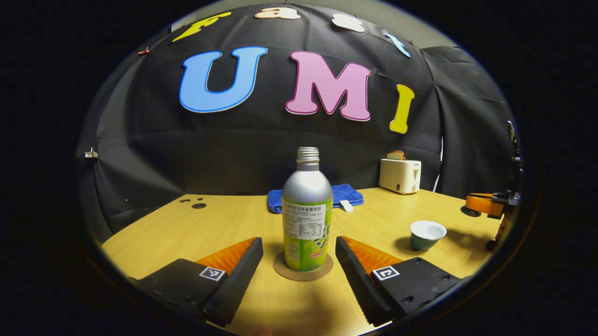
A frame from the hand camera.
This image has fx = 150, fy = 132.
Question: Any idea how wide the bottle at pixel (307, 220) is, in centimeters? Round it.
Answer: 6 cm wide.

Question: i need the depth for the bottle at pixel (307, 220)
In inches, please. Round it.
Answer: The bottle at pixel (307, 220) sits about 6 in away.

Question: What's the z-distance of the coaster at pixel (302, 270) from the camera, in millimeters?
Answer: Depth: 164 mm.

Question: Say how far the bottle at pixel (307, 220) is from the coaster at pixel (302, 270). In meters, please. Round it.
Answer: About 0.10 m, straight-line.

